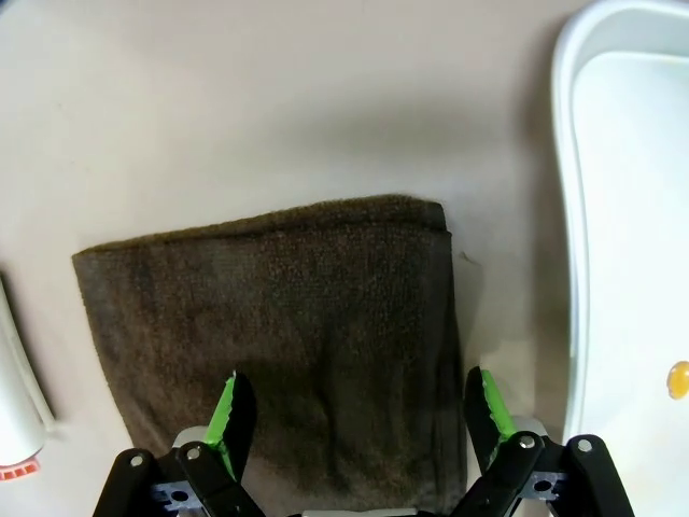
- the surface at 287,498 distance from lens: 0.164 m
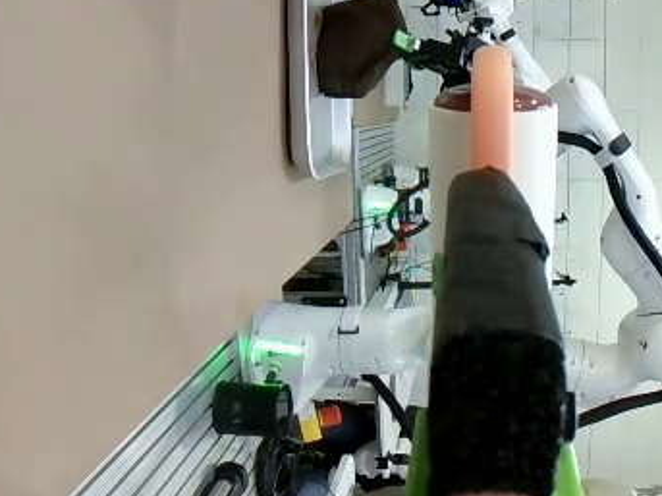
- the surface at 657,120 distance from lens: 3.977 m
